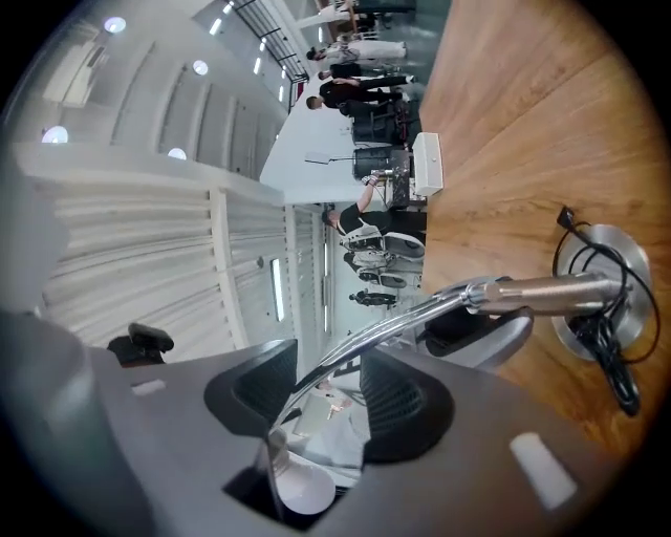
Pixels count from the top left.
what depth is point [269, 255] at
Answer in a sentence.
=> As far as I can tell, point [269, 255] is 3.09 meters from the camera.
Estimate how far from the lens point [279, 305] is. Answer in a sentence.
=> Seen from the camera, point [279, 305] lies at a depth of 2.82 meters.
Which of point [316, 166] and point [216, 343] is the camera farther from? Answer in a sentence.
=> Of point [316, 166] and point [216, 343], the one farther from the camera is point [316, 166].
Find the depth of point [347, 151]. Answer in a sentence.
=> In this image, the depth of point [347, 151] is roughly 2.89 meters.
